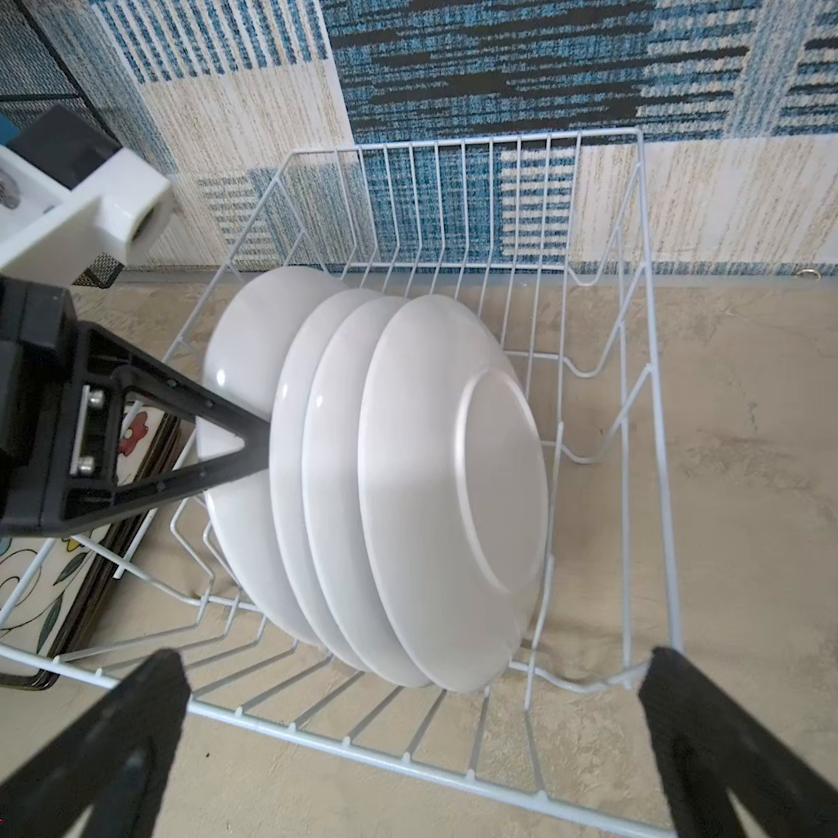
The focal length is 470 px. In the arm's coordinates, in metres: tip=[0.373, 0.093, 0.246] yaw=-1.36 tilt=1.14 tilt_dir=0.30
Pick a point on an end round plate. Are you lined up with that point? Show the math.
End round plate: at (237, 348)
Spot straight below the gripper: (487, 772)
Offset right in the image: about -0.087 m
Offset up in the image: about 0.130 m
Image right, in the arm's axes = (cos(yaw), sin(yaw)) = (cos(-1.36), sin(-1.36)) = (0.209, -0.978)
Image up, in the arm's axes = (-sin(yaw), cos(yaw)) = (0.978, 0.209)
Move = offset right * image right + offset up * image up = -0.087 * (0.209, -0.978) + 0.130 * (0.978, 0.209) = (0.109, 0.112) m
Goal = tip + move = (0.373, 0.093) + (0.109, 0.112) = (0.482, 0.205) m
Length of the move = sqrt(0.109^2 + 0.112^2) = 0.156 m
Lined up (within 0.02 m)? 0.156 >= 0.02, so no
